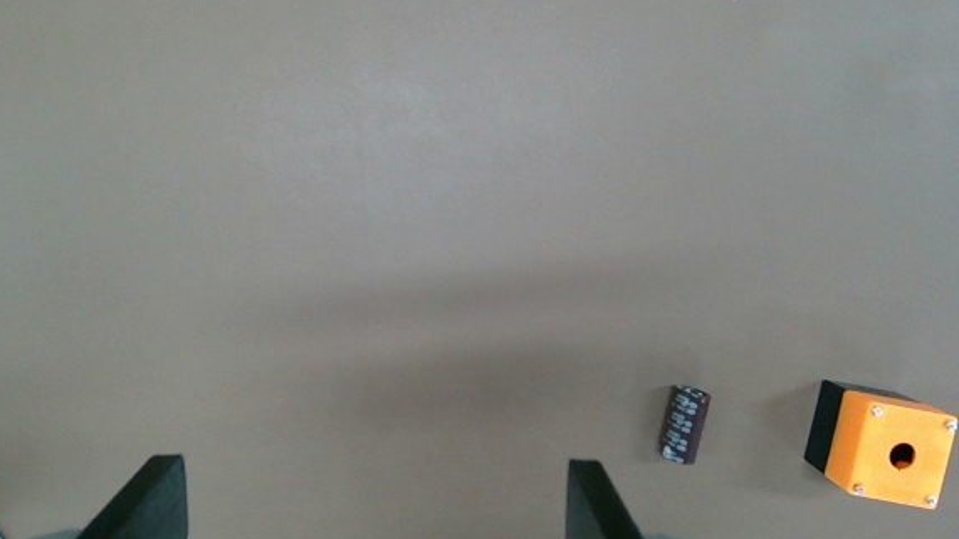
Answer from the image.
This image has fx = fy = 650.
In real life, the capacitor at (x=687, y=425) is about 6.7 cm long.
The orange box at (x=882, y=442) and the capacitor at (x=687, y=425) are 14.9 cm apart.
